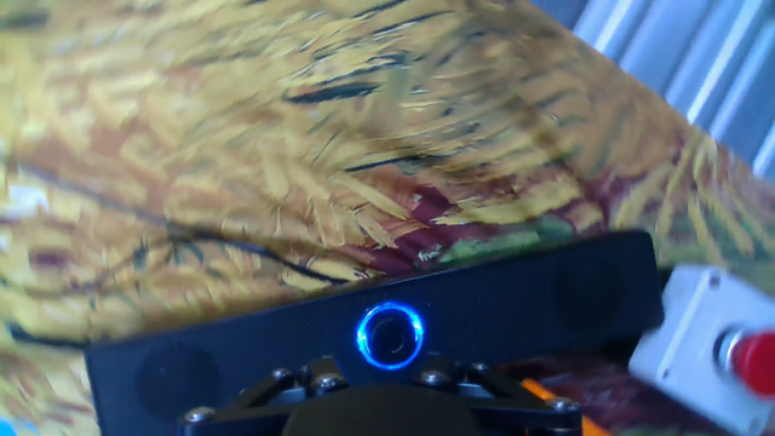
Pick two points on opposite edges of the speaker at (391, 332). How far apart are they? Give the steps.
Physical span: about 31.9 cm
Edges: (94, 393), (657, 278)
Apparent span = sqrt((657 - 94)^2 + (393 - 278)^2) = 575 px
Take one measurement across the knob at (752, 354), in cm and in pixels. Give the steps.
Physical span: about 3.0 cm
Edges: (752, 333), (752, 391)
Apparent span = 391 - 333 = 58 px
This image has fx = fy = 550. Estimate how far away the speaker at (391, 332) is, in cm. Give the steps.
Distance from the camera = focal length * physical span / apparent span = 550 * 31.9 / 575 = 30.5 cm
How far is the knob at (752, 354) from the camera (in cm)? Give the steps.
Distance from the camera = focal length * physical span / apparent span = 550 * 3.0 / 58 = 28.4 cm
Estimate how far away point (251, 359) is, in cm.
29.8
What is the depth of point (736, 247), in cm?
38.9
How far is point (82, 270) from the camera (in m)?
0.339
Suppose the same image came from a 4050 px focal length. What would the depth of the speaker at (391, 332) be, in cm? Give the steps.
Distance from the camera = focal length * physical span / apparent span = 4050 * 31.9 / 575 = 224.7 cm
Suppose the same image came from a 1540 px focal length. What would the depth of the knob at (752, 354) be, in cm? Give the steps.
Distance from the camera = focal length * physical span / apparent span = 1540 * 3.0 / 58 = 79.7 cm
